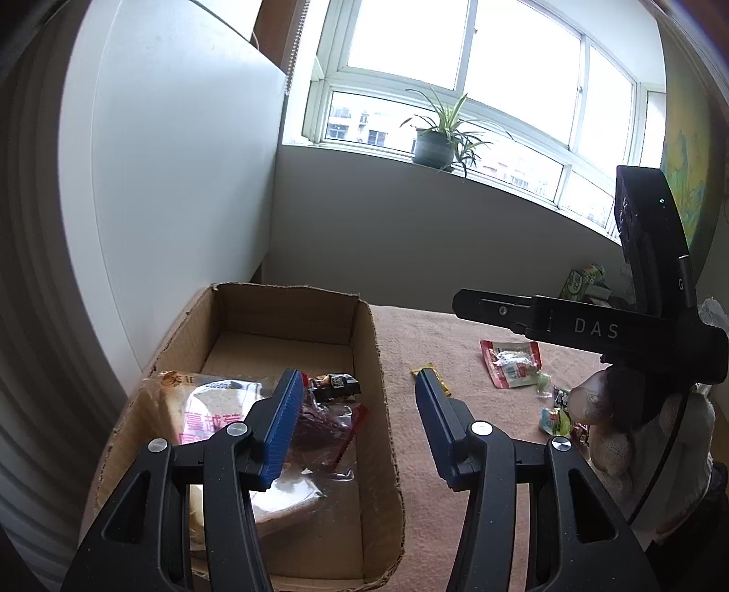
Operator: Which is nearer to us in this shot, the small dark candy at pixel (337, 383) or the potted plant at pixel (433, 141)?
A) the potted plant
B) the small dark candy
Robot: B
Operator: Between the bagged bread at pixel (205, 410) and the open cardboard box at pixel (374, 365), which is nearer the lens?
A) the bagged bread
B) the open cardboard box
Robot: A
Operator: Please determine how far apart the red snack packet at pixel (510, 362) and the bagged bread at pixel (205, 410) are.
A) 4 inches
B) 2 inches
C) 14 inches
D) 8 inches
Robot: C
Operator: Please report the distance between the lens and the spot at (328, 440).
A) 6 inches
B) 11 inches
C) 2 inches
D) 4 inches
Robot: A
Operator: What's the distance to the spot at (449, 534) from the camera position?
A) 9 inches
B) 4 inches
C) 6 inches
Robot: C
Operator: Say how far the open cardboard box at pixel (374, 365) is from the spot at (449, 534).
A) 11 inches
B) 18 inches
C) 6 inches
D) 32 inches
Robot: C
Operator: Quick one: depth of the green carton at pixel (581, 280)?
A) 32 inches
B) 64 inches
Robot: A
